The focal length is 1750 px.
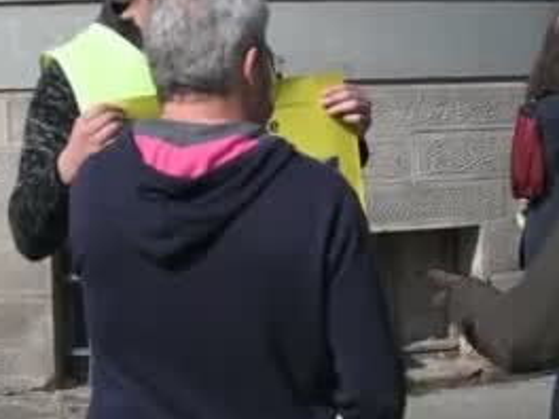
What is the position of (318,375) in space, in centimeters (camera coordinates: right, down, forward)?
(6, 27, 286)

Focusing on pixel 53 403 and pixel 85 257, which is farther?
pixel 53 403

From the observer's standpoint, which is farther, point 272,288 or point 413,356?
point 413,356

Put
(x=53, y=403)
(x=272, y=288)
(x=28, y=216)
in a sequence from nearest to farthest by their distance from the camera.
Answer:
(x=272, y=288) → (x=28, y=216) → (x=53, y=403)

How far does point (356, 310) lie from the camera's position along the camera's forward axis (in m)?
2.80

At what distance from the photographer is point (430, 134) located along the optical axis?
29.2 feet

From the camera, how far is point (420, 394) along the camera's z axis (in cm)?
876

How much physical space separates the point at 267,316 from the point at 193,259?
152 millimetres

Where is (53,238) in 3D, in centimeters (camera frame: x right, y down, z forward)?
(-45, 6, 350)

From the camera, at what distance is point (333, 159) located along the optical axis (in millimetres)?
3534

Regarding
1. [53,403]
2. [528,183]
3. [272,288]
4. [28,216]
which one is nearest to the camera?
[272,288]

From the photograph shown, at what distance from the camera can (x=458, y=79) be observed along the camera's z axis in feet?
29.8

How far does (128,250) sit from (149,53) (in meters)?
0.34

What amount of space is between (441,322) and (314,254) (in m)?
6.44

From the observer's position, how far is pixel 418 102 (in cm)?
888

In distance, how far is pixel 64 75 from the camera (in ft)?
11.7

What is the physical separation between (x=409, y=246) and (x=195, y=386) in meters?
6.35

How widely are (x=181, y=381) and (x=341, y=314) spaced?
0.29 m

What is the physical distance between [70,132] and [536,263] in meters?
1.02

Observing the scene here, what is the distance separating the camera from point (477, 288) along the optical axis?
3.21m

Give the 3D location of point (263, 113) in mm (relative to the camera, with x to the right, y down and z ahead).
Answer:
(-27, -166, 3021)

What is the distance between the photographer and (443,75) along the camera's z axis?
9.02m

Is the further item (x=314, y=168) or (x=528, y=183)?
(x=528, y=183)
